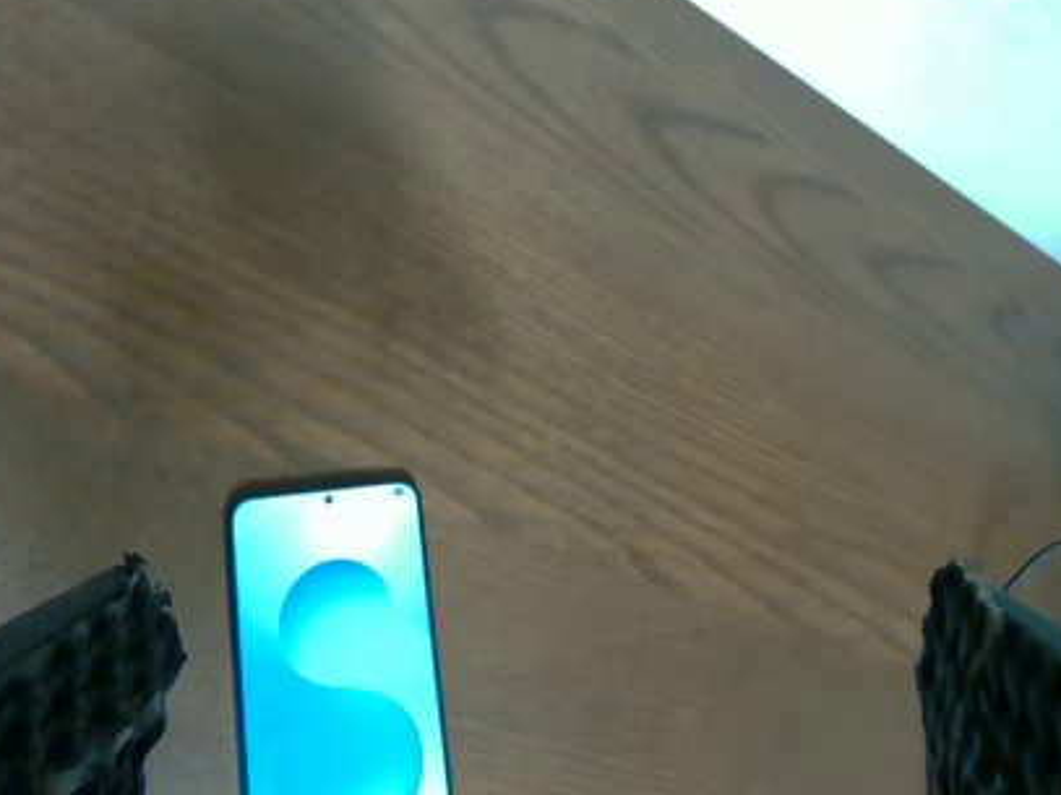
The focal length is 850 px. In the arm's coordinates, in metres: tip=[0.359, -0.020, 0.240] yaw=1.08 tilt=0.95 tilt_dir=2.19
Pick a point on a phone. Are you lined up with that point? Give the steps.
Phone: at (334, 637)
Going straight down, the gripper lands at: (168, 631)
Offset right in the image: about 0.057 m
Offset up in the image: about -0.001 m
Image right, in the arm's axes = (cos(yaw), sin(yaw)) = (cos(1.08), sin(1.08)) = (0.471, 0.882)
Image up, in the arm's axes = (-sin(yaw), cos(yaw)) = (-0.882, 0.471)
Move = offset right * image right + offset up * image up = 0.057 * (0.471, 0.882) + (-0.001) * (-0.882, 0.471) = (0.028, 0.050) m
New position = tip + move = (0.359, -0.020) + (0.028, 0.050) = (0.387, 0.030) m
Distance to move = sqrt(0.028^2 + 0.050^2) = 0.057 m
Lined up (within 0.02 m)? 0.057 >= 0.02, so no
